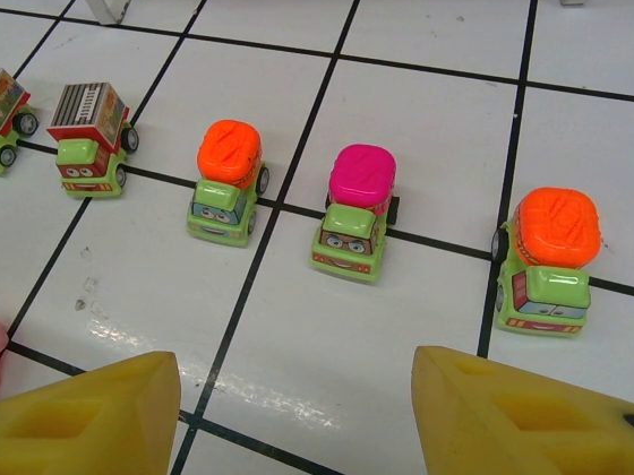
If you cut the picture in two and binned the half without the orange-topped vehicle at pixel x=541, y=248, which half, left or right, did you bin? left
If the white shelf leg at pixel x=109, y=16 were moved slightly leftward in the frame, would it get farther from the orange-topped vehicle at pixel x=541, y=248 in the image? yes
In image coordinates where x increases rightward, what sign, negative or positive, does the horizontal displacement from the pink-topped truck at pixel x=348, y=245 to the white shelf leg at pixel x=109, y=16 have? negative
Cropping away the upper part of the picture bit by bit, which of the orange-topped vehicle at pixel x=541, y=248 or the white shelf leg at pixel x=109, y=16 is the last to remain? the orange-topped vehicle
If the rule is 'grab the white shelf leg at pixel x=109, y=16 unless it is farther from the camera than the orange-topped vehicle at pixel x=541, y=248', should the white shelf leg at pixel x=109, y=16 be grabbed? no
